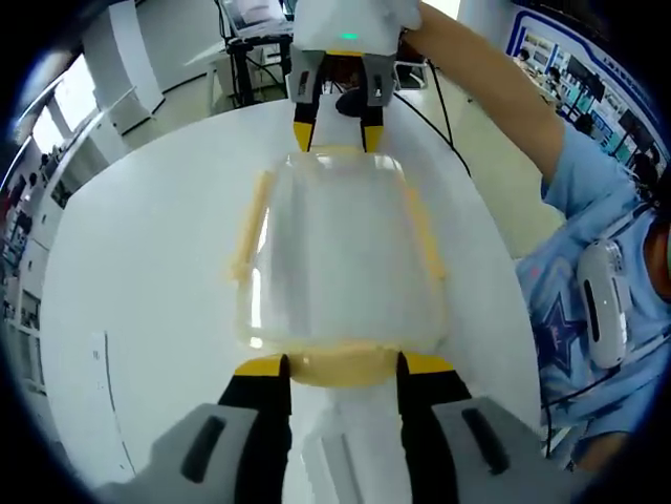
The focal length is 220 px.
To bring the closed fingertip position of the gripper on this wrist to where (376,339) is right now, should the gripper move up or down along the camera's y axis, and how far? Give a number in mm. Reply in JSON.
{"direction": "down", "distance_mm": 28}

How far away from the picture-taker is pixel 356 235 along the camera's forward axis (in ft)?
0.73

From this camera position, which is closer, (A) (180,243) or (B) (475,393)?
(B) (475,393)

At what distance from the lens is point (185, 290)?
0.654 feet

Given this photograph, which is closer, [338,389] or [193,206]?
[338,389]

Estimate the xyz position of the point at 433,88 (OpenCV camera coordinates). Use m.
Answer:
(1.142, -1.985, 2.004)

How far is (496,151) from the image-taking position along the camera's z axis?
4.914 feet

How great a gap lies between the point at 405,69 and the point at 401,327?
5.153ft

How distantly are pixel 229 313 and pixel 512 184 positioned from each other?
6.399 feet

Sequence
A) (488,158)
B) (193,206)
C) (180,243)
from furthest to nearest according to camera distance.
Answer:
1. (488,158)
2. (193,206)
3. (180,243)

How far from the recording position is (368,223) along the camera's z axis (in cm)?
22.9

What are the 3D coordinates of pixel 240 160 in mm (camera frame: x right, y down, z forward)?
(-149, -135, 287)

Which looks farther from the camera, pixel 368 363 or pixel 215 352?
pixel 215 352

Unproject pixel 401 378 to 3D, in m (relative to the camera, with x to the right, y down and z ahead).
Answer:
(0.028, 0.059, 0.087)

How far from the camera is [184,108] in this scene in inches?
75.48

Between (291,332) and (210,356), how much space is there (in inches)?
3.58

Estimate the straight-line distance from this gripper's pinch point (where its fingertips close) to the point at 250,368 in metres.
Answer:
0.06

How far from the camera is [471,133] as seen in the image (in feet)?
5.20

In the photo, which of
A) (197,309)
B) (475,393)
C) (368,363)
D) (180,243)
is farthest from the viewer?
(180,243)

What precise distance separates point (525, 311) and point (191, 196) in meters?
0.47

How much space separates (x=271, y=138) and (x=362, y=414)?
0.38m

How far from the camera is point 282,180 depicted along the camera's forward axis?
0.802ft

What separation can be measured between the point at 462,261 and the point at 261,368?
0.22 meters

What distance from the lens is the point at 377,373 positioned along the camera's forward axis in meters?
0.10

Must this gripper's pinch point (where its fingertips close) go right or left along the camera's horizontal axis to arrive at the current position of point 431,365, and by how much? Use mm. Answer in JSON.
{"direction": "right", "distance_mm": 44}

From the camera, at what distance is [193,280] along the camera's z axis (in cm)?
20.4

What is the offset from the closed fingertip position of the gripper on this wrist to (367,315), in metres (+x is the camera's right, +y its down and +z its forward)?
(0.027, 0.008, 0.068)
